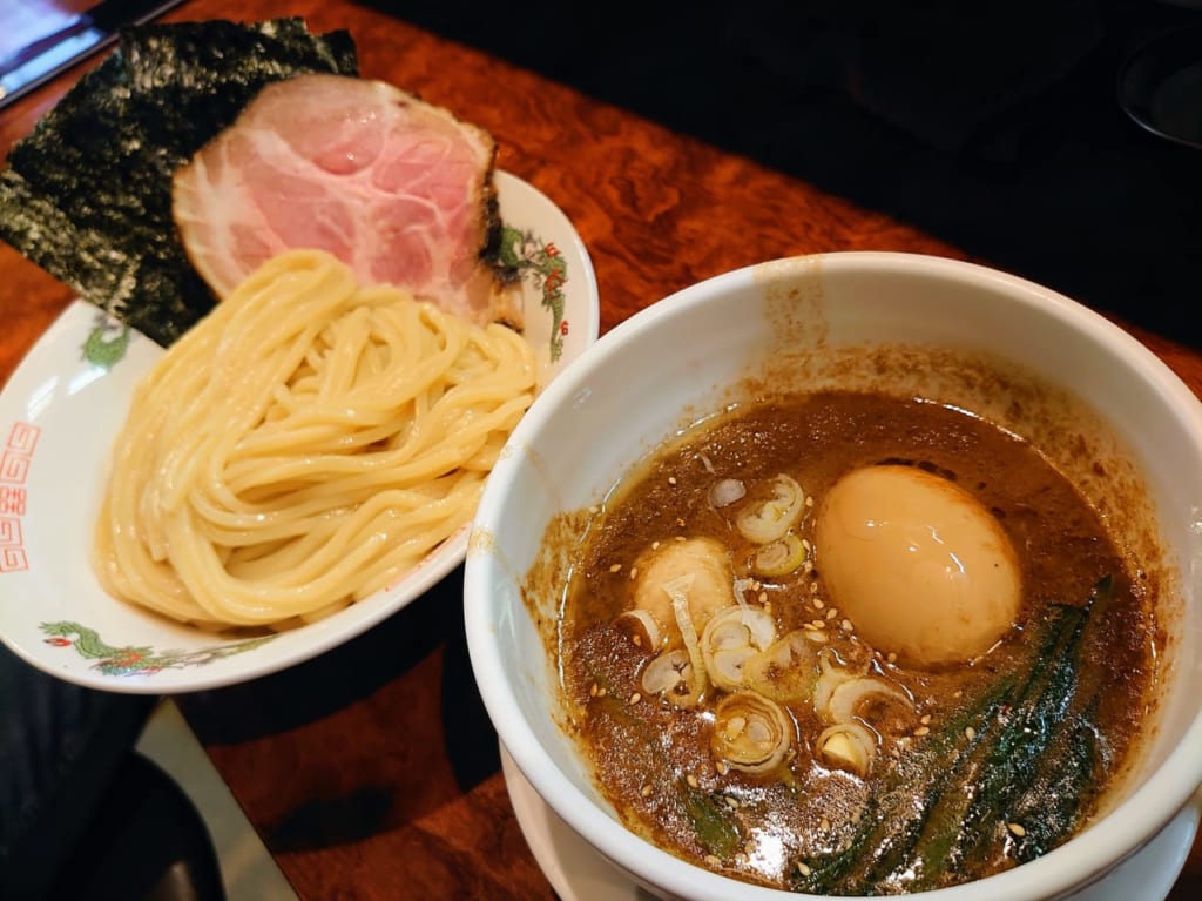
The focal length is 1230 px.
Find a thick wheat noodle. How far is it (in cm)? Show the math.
Pixel: (304, 449)
Endpoints: (99, 571), (510, 330)
Size in pixels = sqrt((510 - 99)**2 + (571 - 330)**2) = 476 px
Real size ~ 14.9 cm
Depth = focal length * real size / size in pixels = 1230 * 14.9 / 476 = 38.5 cm
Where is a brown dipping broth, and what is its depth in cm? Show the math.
Pixel: (808, 786)
Endpoints: (567, 708), (1115, 550)
Size in pixels = sqrt((1115 - 567)**2 + (708 - 550)**2) = 570 px
Real size ~ 12.1 cm
Depth = focal length * real size / size in pixels = 1230 * 12.1 / 570 = 26.1 cm
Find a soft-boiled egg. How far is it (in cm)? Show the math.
Pixel: (916, 564)
Endpoints: (832, 488), (1000, 637)
Size in pixels = sqrt((1000 - 832)**2 + (637 - 488)**2) = 225 px
Real size ~ 4.7 cm
Depth = focal length * real size / size in pixels = 1230 * 4.7 / 225 = 25.7 cm
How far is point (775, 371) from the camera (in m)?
0.298
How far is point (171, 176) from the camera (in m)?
0.454
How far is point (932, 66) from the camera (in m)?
0.392
